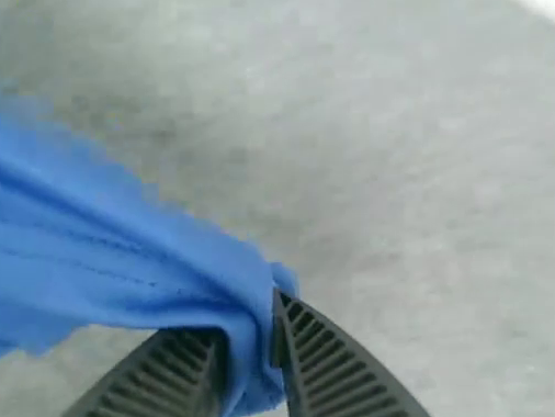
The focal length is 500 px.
Q1. which is nearer, pixel (530,410) or pixel (241,168)
Answer in JSON.
A1. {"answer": "pixel (241,168)"}

Q2. Pixel (312,41) — depth? [cm] Answer in JSON.
A2. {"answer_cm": 42.7}

Q3. In the actual world, pixel (241,168) is how far from pixel (312,41)? [cm] Answer in JSON.
A3. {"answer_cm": 13.5}

Q4. Which is farther away in this picture, pixel (27,56) or pixel (411,320)? Answer in JSON.
A4. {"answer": "pixel (411,320)"}

Q5. Pixel (463,217) is how far from the camera? [cm] Answer in JSON.
A5. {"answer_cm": 46.8}

Q6. camera to pixel (182,14) distance pls
[cm] Answer in JSON.
A6. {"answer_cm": 37.8}

